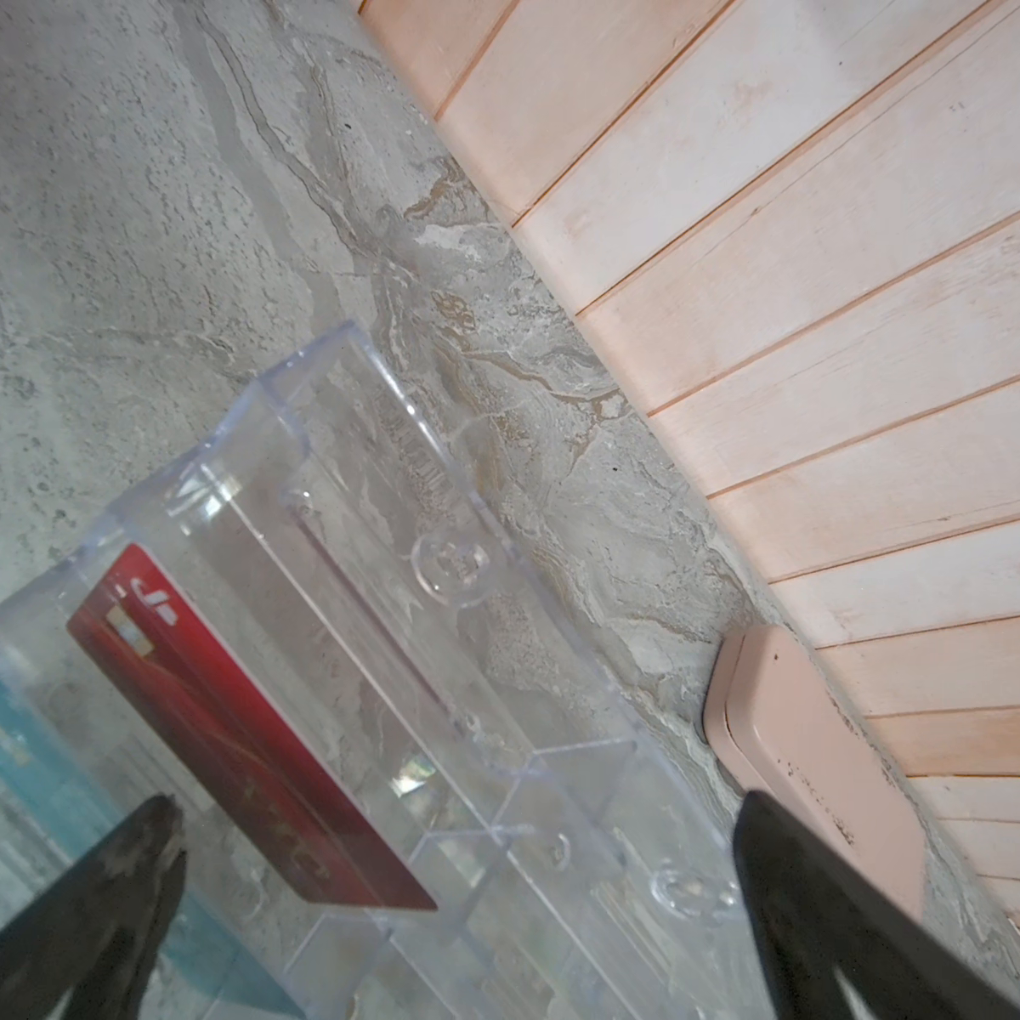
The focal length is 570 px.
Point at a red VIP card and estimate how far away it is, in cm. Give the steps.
Pixel: (157, 649)
Edge pixels: (99, 582), (376, 906)
Size in pixels = √((376 - 99)² + (906 - 582)²) = 426 px
Real size ≈ 8.3 cm
Depth = focal length · real size / size in pixels = 570 · 8.3 / 426 = 11.1 cm
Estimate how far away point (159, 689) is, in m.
0.114
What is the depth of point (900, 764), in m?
0.445
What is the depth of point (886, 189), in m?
0.260
